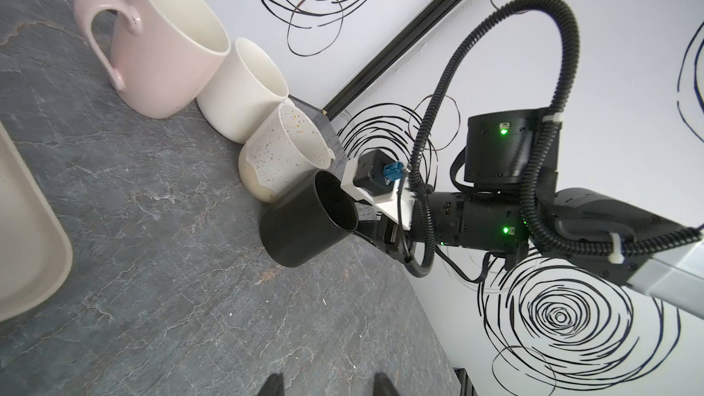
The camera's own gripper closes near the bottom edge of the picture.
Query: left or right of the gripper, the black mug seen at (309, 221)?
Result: left
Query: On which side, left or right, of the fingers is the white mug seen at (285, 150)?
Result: left
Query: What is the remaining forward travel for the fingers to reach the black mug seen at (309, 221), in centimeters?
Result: 20.6 cm
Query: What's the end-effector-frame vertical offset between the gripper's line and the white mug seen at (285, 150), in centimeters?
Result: up: 3.4 cm
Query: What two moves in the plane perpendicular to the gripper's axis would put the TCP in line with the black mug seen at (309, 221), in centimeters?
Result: left: 1.9 cm; down: 3.2 cm
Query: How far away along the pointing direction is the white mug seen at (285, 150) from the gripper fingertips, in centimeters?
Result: 23.7 cm
